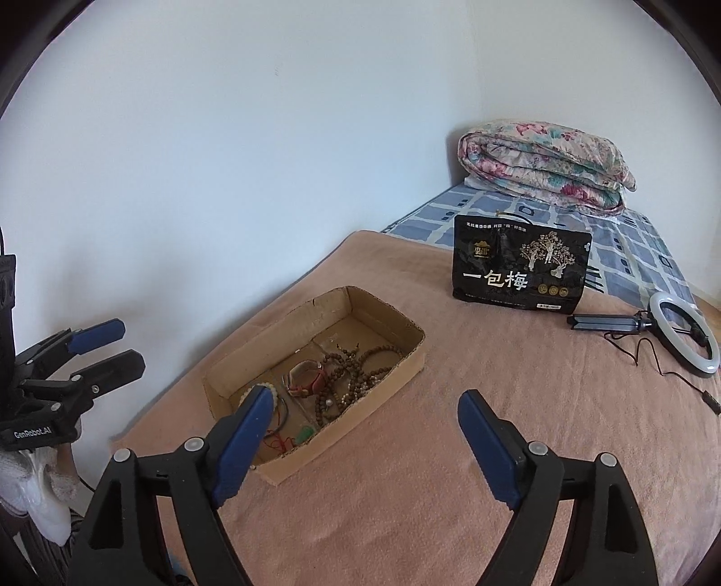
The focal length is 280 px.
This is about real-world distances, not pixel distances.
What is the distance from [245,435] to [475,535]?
255 millimetres

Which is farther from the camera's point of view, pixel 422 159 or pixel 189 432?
pixel 422 159

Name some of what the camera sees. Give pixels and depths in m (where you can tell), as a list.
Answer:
- ring light (684, 336)
- black snack bag (518, 270): 0.396 m
- rolled floral quilt (545, 164): 0.764 m

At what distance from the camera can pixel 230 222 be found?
0.425 meters

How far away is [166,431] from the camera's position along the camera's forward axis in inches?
12.64

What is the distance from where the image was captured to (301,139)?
0.468 meters

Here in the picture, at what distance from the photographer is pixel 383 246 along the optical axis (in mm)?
626

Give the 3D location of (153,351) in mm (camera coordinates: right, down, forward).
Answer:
(-356, 66, 369)

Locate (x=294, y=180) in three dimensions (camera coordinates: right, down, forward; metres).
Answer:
(-0.137, -0.263, 0.497)

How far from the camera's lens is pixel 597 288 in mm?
447

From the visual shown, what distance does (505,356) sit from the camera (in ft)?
1.167

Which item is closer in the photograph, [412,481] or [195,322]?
[412,481]

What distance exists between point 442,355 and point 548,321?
0.673 feet

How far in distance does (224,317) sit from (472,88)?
58.47 inches

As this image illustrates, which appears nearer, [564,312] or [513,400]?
[513,400]

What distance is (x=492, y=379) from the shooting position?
332 millimetres

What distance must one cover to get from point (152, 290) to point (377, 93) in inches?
27.50

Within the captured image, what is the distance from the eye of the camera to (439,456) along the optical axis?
0.266 metres
